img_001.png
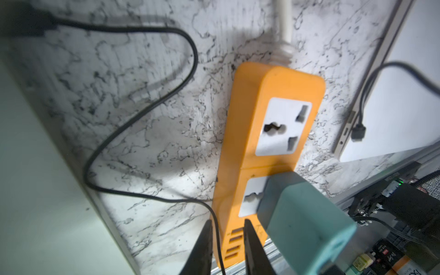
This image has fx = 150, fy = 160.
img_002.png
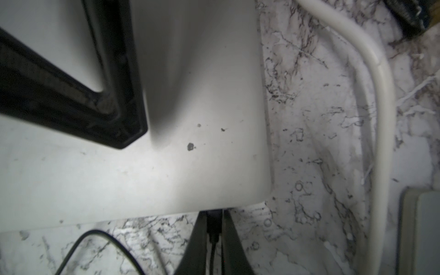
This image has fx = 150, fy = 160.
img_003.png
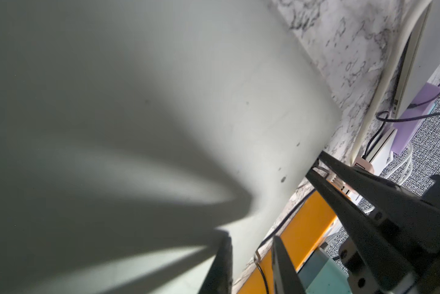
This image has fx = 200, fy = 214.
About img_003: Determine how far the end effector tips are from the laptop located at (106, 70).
About 8.9 centimetres.
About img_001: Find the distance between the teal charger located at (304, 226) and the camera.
About 8.1 centimetres.
